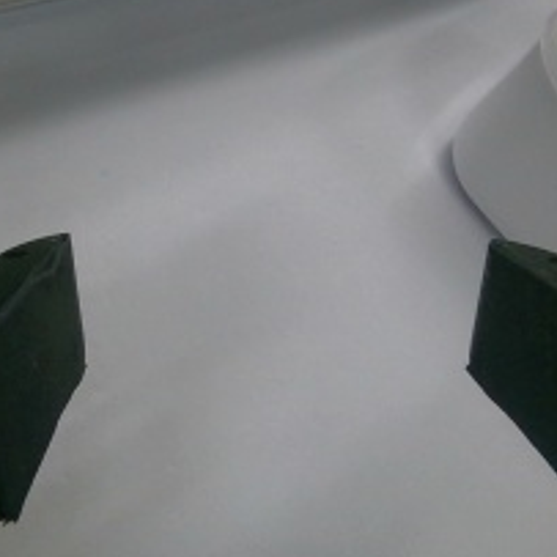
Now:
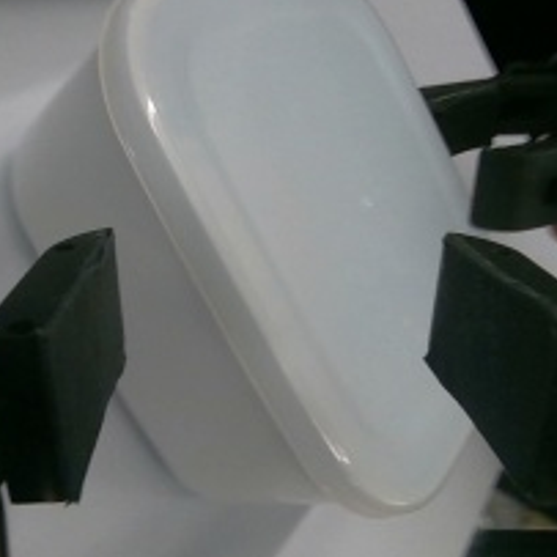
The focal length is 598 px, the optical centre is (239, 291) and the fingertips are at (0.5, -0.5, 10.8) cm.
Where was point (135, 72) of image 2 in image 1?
out of view
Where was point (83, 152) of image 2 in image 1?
[524, 117]
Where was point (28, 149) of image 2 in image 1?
[467, 131]
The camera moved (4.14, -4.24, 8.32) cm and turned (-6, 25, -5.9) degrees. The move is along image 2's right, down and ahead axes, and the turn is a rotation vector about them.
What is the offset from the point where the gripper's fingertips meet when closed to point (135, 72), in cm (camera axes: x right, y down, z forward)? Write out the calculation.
Same point in image 1: out of view, so can't triangulate
Depth ≈ 10.5 cm
Right of the camera = (x - centre x) × depth / focal length = (135 - 239) × 10.5 / 598 = -1.8 cm
Down from the camera = (y - centre y) × depth / focal length = (72 - 291) × 10.5 / 598 = -3.8 cm
From the fingertips = (right, down, depth) - fingertips = (-1.8, -3.8, 10.5) - (0.5, -0.5, 10.8) = (-2.3, -3.3, -0.3) cm
Between the fingers? no
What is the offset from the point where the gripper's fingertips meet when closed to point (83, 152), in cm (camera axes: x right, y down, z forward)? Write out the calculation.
Same point in image 1: (524, 117)
Lens distortion: small
With the camera's turn undone = (524, 117) rotated by (6, -25, 5.9) degrees = (266, 84)
Shift in x = 266 - 83 = 183 px
Pixels from centre = 266 - 239 = 27 px
Depth = (focal length × move right - pixels from centre × move ahead) / shift = (598 × 4.14 - 27 × 8.32) / 183 = (2475.72 - 224.64) / 183 = 2251.08 / 183 = 12.3 cm
Right of the camera = (x - centre x) × depth / focal length = (83 - 239) × 12.3 / 598 = -3.2 cm
Down from the camera = (y - centre y) × depth / focal length = (152 - 291) × 12.3 / 598 = -2.9 cm
From the fingertips = (right, down, depth) - fingertips = (-3.2, -2.9, 12.3) - (0.5, -0.5, 10.8) = (-3.7, -2.4, 1.5) cm
Between the fingers? no
